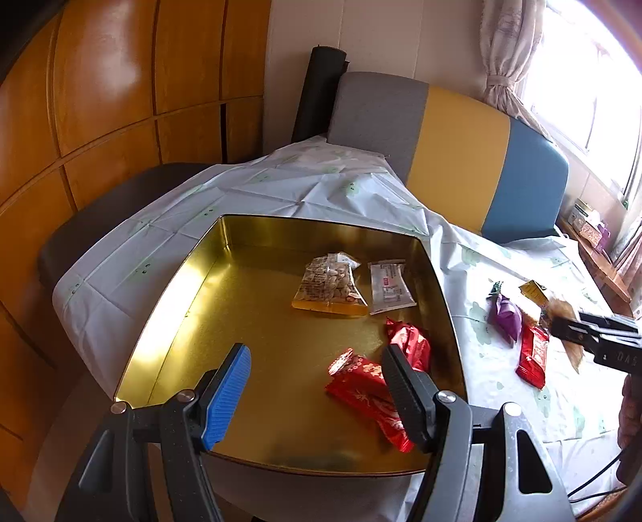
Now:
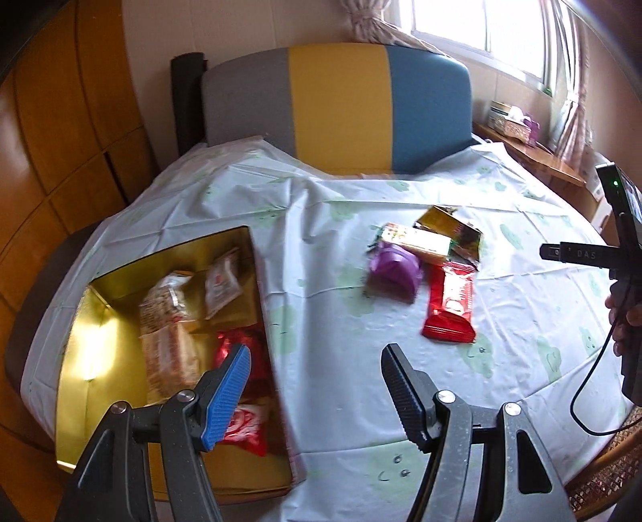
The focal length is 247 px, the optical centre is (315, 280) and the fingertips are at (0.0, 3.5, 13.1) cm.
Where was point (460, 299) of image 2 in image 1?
[541, 355]
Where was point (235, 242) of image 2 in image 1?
[391, 251]
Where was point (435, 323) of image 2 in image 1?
[526, 367]
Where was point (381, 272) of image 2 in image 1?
[500, 317]
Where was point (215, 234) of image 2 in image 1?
[388, 234]
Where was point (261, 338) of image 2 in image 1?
[436, 341]
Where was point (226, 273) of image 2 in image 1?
[398, 279]
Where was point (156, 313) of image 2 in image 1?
[325, 284]
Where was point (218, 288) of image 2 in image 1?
[388, 290]
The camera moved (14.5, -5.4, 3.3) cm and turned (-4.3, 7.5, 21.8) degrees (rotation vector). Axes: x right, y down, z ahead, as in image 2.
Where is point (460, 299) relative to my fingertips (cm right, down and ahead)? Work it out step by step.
Same point in image 1: (541, 355)
Lens distortion: too large to triangulate
Depth by eye ≈ 24.2 cm
Right of the camera ≈ 16.2 cm
Down from the camera ≈ 2.1 cm
From the fingertips = (right, down, depth) - fingertips = (16.2, 2.1, 24.2) - (0.0, 3.5, 13.1) = (16.2, -1.4, 11.1) cm
Between the fingers? no
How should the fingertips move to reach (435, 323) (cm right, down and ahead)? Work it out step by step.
Same point in image 1: (526, 367)
Lens distortion: too large to triangulate
Depth by eye ≈ 23.0 cm
Right of the camera ≈ 12.4 cm
Down from the camera ≈ 4.5 cm
From the fingertips = (right, down, depth) - fingertips = (12.4, 4.5, 23.0) - (0.0, 3.5, 13.1) = (12.4, 1.0, 9.9) cm
Between the fingers? no
